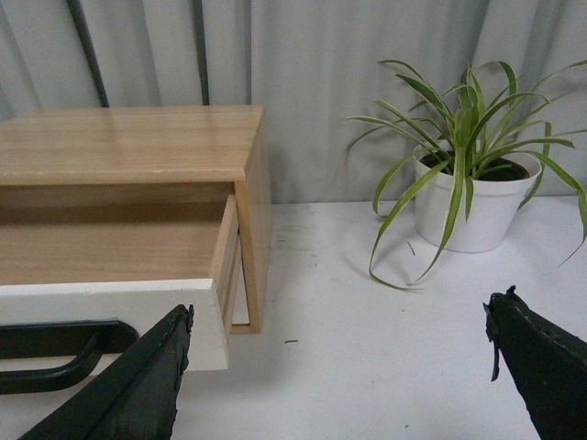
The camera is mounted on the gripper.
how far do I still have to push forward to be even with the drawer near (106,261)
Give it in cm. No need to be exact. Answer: 20 centimetres forward.
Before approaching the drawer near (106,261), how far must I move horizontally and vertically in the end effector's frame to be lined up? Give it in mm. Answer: Go 186 millimetres left and 134 millimetres down.
